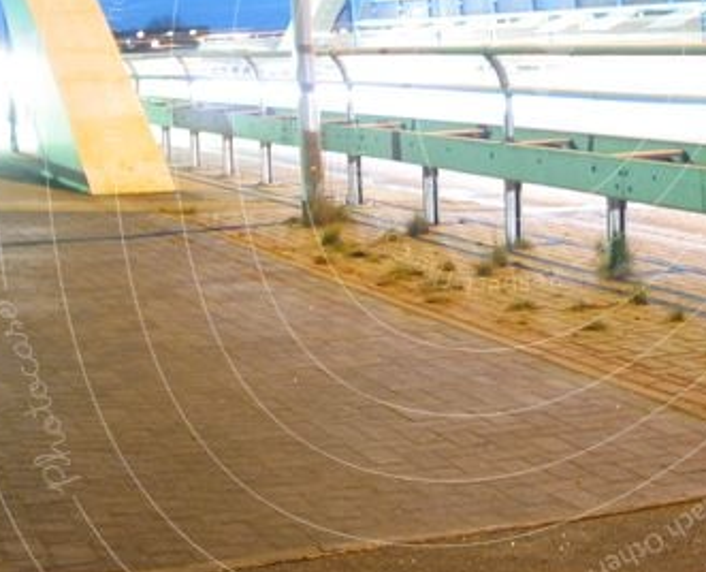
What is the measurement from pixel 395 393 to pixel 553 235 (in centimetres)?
462

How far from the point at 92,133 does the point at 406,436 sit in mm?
10184

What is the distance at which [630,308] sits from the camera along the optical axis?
8319 mm

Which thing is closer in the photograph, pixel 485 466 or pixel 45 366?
pixel 485 466

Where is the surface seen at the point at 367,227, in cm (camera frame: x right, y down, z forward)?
(10, -40, 1221)

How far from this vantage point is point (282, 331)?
8172 millimetres

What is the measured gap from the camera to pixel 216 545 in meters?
4.81

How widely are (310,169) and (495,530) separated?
8.08 m

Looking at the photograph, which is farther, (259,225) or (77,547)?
(259,225)

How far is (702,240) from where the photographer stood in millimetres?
10782

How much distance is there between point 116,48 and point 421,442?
1100 cm

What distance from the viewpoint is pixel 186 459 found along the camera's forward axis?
19.1 feet

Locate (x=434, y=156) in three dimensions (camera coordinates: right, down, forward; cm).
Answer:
(51, -82, 1137)

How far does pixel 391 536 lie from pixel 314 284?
480cm

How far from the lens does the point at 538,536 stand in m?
4.73

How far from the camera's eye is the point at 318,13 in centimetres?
5460

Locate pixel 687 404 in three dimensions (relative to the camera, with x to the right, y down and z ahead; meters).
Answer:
(1.17, 0.42, 6.24)

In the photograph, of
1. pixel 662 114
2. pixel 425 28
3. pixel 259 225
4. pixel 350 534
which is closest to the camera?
pixel 350 534

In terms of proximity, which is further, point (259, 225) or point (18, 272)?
point (259, 225)

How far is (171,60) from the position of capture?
2078 centimetres

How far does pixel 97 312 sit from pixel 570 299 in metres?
2.31

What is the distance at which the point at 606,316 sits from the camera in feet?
26.6

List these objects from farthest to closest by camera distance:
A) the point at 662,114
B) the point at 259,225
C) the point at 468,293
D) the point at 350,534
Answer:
1. the point at 662,114
2. the point at 259,225
3. the point at 468,293
4. the point at 350,534
